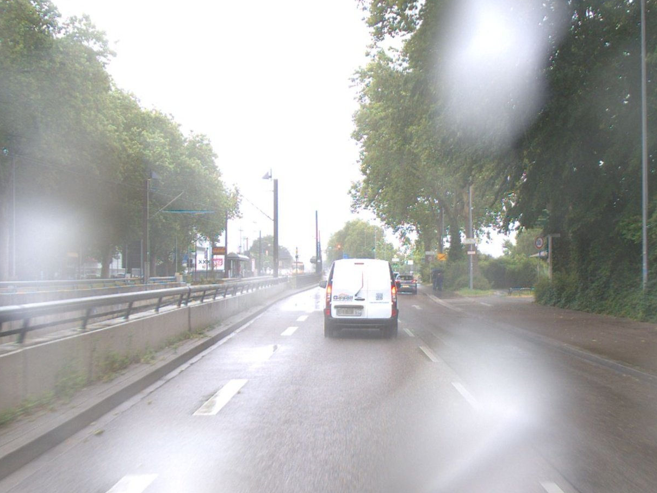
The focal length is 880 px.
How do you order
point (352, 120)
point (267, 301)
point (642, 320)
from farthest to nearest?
point (352, 120)
point (267, 301)
point (642, 320)

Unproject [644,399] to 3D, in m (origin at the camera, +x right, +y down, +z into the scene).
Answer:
(4.03, 1.85, 10.97)

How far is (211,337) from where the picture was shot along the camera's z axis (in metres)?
18.7

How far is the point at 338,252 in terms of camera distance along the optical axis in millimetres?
19790

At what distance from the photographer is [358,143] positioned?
65.4 meters

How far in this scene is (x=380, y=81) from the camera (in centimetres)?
4108

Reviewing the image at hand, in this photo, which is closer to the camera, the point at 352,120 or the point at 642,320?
the point at 642,320

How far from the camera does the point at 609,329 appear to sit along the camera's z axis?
70.4 ft

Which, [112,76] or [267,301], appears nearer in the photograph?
[267,301]

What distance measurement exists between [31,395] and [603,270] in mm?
25144

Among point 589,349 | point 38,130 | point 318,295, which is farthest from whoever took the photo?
point 38,130

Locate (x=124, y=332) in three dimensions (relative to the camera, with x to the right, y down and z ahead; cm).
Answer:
(-291, 117, 1274)

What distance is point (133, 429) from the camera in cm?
867

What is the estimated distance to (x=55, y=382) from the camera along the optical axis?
944cm

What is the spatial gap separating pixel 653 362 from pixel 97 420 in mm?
9532

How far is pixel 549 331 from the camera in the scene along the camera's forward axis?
21.7m

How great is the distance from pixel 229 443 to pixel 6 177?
68854 mm

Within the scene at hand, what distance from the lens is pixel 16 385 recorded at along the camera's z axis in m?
8.18

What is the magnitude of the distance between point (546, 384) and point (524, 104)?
17279 millimetres

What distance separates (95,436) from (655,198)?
22.9m

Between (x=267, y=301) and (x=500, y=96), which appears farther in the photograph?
(x=267, y=301)

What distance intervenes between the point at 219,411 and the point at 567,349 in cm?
1078

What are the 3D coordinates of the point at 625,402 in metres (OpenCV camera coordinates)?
(3.65, 1.83, 10.57)
